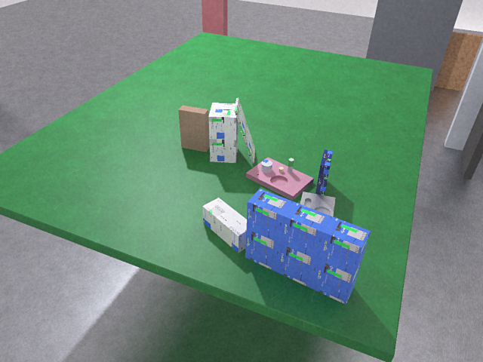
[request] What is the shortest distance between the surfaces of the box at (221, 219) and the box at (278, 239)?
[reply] 0.005 metres
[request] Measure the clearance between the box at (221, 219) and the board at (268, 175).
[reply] 0.153 metres
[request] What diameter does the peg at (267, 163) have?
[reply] 0.029 metres
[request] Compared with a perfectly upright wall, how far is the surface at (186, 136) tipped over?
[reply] 0 degrees
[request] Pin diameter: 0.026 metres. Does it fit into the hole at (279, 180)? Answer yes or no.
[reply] yes
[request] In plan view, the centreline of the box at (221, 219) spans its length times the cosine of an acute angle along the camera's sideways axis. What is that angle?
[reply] 49 degrees
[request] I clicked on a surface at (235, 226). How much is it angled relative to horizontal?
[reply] 1 degree
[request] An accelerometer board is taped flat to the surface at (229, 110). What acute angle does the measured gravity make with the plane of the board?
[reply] 90 degrees
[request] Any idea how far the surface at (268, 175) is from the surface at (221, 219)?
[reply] 0.239 metres
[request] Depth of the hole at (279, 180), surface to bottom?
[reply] 0.009 metres
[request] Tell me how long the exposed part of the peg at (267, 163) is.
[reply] 0.022 metres
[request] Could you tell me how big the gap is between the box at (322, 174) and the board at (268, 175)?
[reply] 0.013 metres
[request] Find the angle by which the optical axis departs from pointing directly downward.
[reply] 53 degrees
